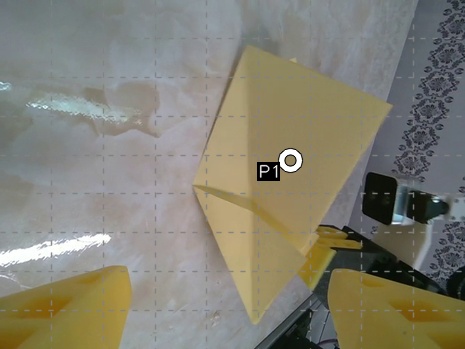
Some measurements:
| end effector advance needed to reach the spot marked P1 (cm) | 9 |
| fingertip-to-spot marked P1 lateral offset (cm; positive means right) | 4 |
